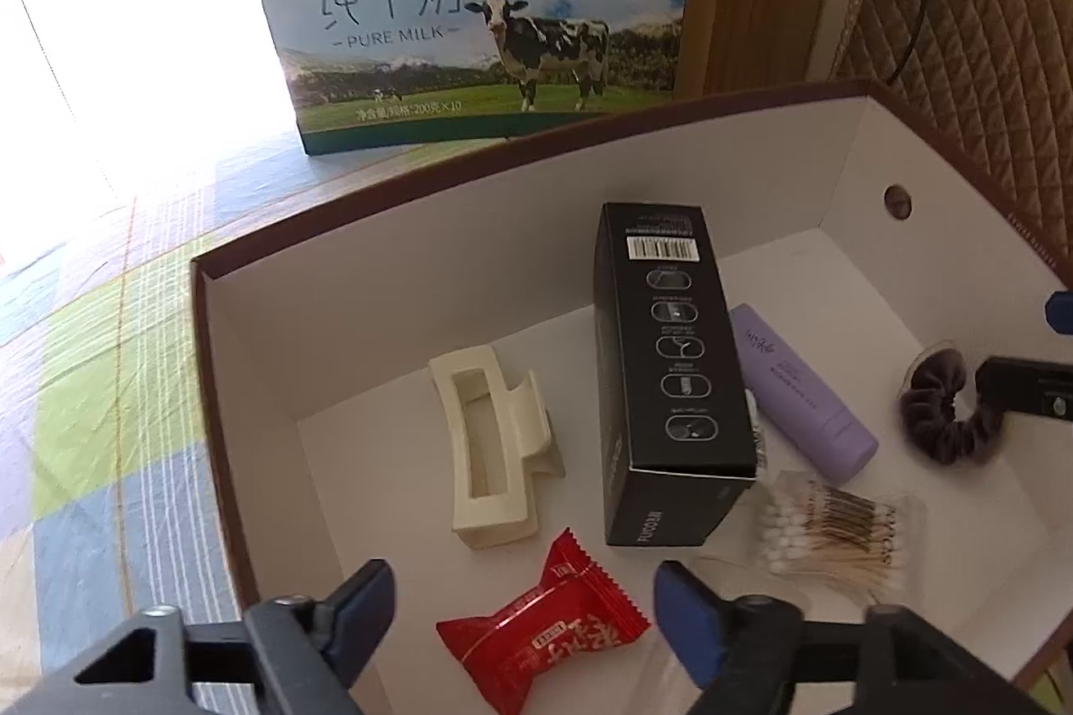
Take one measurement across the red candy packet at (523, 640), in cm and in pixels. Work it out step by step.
Physical size ~ 6.7 cm
Endpoints: (471, 679), (610, 577)
Size in the image = sqrt((610 - 471)**2 + (679 - 577)**2) = 172 px
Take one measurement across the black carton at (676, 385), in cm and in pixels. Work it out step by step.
Physical size ~ 14.6 cm
Endpoints: (668, 204), (685, 547)
Size in the image = sqrt((685 - 668)**2 + (547 - 204)**2) = 343 px
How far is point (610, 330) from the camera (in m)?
0.24
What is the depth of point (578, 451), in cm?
28.0
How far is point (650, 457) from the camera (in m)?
0.19
